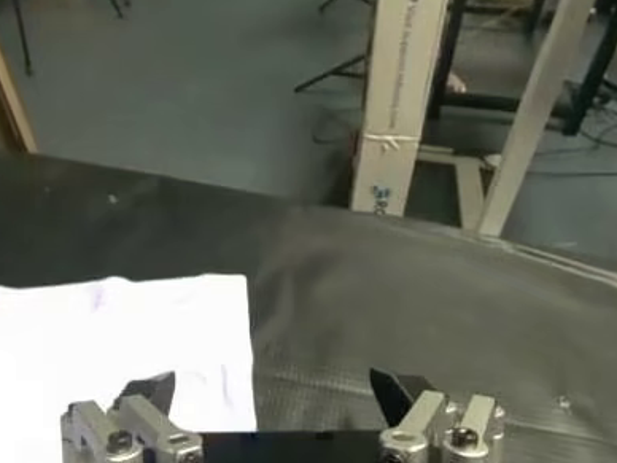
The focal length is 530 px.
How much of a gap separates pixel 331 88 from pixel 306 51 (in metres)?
0.394

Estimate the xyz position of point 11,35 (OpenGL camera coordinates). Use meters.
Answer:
(-1.529, 1.012, -2.585)

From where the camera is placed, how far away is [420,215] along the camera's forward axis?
161.8 cm

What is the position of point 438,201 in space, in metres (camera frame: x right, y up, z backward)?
(0.396, 0.091, -1.683)

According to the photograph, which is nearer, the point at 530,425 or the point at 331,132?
the point at 530,425

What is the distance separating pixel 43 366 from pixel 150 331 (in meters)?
0.055

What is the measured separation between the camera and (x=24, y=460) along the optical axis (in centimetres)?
20.9

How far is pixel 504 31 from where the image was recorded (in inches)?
113.60

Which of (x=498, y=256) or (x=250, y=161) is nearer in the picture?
(x=498, y=256)

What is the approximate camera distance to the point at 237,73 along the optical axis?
237.4cm

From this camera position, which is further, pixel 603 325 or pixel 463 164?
pixel 463 164

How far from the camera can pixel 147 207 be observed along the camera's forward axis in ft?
1.132

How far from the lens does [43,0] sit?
2.991 m

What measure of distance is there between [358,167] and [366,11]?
7.171ft

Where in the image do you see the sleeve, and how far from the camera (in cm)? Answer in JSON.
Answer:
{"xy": [135, 339], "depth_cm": 26.1}

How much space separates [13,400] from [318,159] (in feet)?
5.557

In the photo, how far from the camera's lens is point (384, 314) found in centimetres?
29.0

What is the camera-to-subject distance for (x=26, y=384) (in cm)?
23.5
